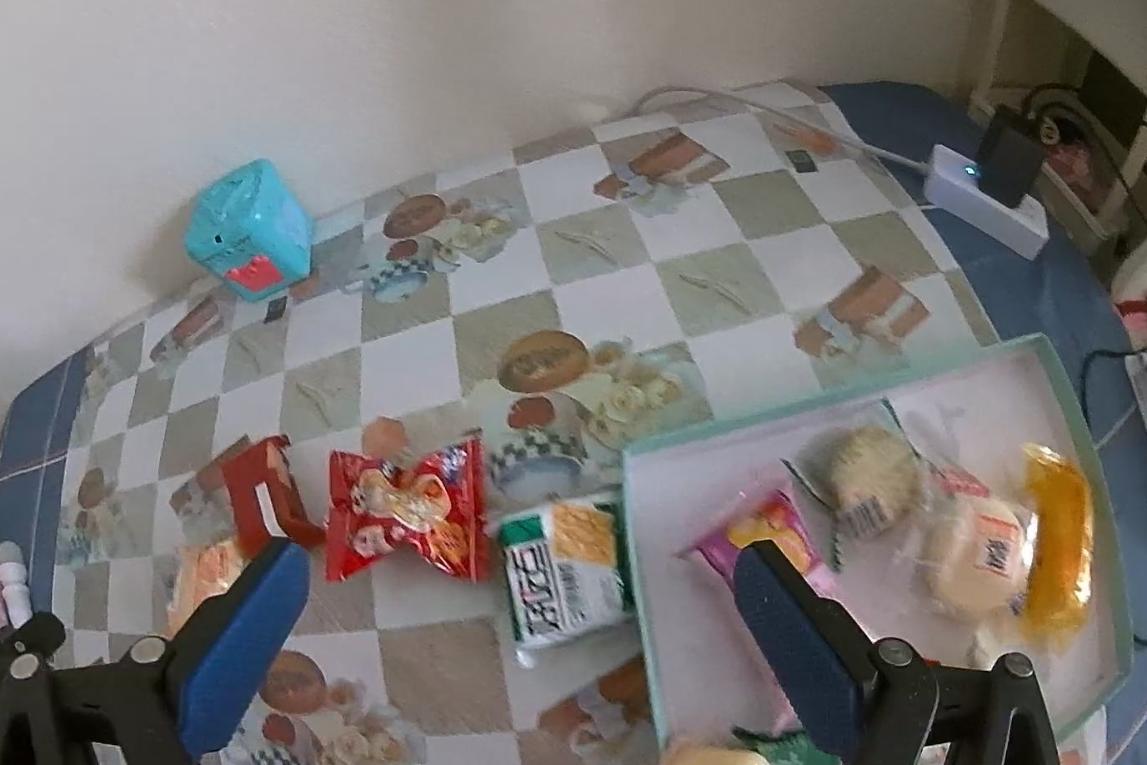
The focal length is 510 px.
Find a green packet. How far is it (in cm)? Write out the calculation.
Position in the image: (565, 558)
Edges: (507, 588), (628, 568)
Span in the image = sqrt((628 - 507)^2 + (588 - 568)^2) = 123 px
Physical span: about 5.5 cm
Depth = focal length * physical span / span in the image = 510 * 5.5 / 123 = 22.8 cm
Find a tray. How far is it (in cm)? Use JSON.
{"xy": [699, 641], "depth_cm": 20.9}
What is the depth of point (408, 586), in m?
0.26
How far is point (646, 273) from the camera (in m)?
0.31
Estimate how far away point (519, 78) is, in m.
0.35
